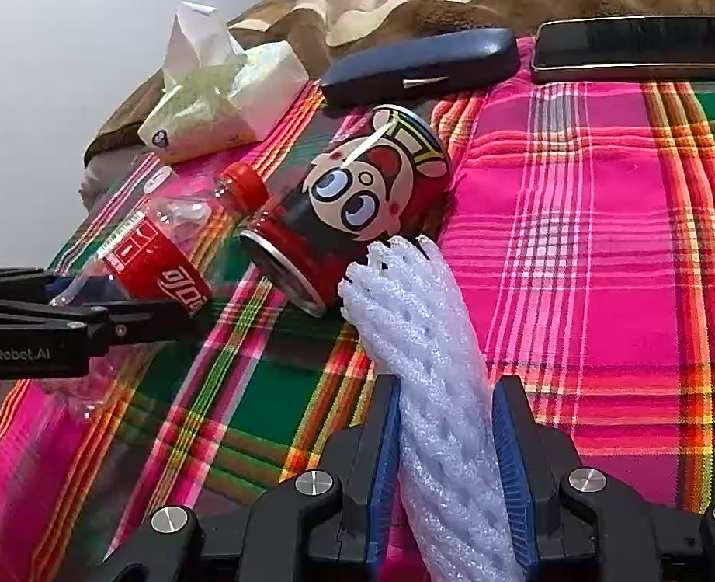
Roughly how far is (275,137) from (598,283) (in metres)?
0.278

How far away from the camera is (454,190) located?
21.5 centimetres

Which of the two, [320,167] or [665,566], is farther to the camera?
[320,167]

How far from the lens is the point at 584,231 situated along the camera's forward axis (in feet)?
0.548

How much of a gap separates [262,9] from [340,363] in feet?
2.839

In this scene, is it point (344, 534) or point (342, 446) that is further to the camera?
point (342, 446)

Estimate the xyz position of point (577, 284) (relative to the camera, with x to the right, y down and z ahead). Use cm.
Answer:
(7.7, -0.2, 15.6)

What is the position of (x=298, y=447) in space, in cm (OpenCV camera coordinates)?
(-2.2, 5.6, 16.4)

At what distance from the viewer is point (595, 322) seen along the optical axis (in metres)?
0.143

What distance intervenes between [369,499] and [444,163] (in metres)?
0.154

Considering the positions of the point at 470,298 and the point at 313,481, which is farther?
the point at 470,298

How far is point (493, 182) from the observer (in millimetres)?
209

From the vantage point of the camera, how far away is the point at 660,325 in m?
0.130

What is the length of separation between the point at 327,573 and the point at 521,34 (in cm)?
46.0

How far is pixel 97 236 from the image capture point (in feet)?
1.303

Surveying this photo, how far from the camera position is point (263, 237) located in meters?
0.174

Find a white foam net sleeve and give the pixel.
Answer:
(446, 442)

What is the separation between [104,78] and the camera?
1268mm
